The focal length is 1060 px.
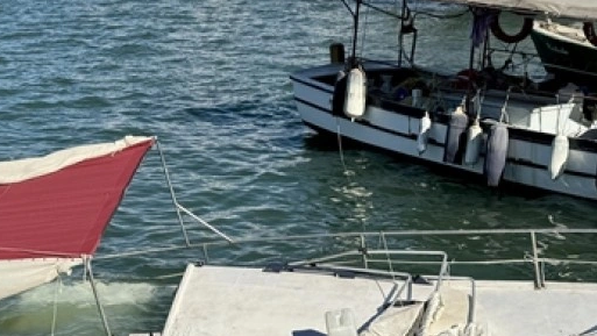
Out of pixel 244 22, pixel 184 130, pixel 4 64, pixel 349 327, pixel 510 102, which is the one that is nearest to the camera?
pixel 349 327

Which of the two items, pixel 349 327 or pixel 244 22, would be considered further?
pixel 244 22

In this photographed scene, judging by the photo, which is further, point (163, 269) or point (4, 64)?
point (4, 64)

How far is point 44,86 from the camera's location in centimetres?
3664

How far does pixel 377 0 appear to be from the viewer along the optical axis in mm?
60798

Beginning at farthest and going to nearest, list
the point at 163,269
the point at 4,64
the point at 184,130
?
the point at 4,64 > the point at 184,130 > the point at 163,269

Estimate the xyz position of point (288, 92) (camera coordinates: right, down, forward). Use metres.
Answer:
(-0.38, -2.51, 35.69)

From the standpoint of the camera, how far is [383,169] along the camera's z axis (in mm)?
25973

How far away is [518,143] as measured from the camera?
2319 cm

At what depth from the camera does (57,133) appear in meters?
29.8

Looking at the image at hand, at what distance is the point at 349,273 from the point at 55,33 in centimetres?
3649

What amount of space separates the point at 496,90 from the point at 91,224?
552 inches

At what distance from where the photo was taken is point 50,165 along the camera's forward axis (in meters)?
16.4

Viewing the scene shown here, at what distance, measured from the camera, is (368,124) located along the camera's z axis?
2613 cm

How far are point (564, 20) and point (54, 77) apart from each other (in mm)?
21512

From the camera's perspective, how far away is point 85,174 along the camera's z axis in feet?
53.0

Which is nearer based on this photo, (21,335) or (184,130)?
(21,335)

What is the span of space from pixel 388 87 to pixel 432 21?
2778cm

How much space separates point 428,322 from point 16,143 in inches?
680

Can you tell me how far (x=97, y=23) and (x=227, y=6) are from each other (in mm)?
9496

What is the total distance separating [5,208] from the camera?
14.9 metres

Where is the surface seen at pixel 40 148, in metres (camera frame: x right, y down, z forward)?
(-6.90, -0.54, 27.88)

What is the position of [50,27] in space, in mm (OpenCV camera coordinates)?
(-12262, -7033, 51782)
